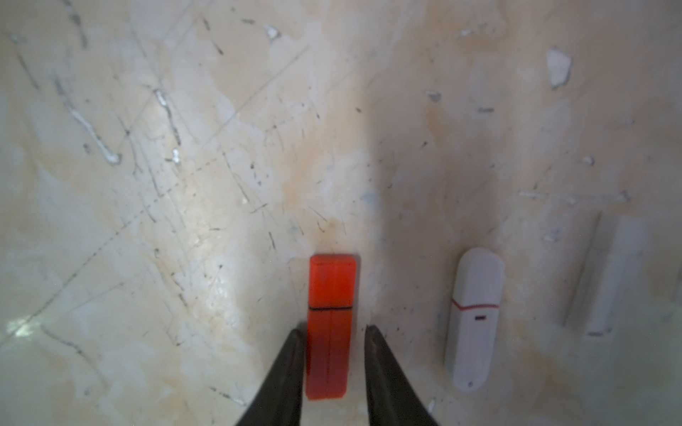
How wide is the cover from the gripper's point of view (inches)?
0.7 in.
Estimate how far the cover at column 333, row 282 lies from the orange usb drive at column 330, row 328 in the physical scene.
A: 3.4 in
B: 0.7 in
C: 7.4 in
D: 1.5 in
B
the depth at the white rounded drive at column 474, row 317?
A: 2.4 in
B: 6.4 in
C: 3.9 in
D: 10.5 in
C
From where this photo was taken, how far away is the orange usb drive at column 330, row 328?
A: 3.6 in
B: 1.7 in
A
